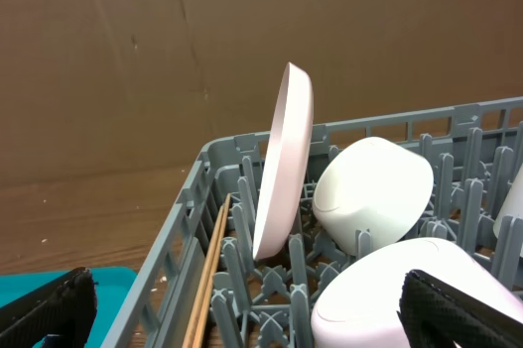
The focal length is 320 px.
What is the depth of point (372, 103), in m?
0.586
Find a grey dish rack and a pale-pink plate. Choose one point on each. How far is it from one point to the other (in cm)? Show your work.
Grey dish rack: at (475, 155), depth ≈ 37.1 cm
Pale-pink plate: at (291, 131), depth ≈ 22.2 cm
Gap across the image ≈ 23.5 cm
Depth gap = 37.1 − 22.2 = 14.9 cm
Total distance = √(gap across the image² + depth gap²) = √(23.5² + 14.9²) = 27.8 cm
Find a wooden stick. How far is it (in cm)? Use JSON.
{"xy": [222, 217], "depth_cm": 41.7}
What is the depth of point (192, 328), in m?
0.264
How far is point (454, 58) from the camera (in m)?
0.542
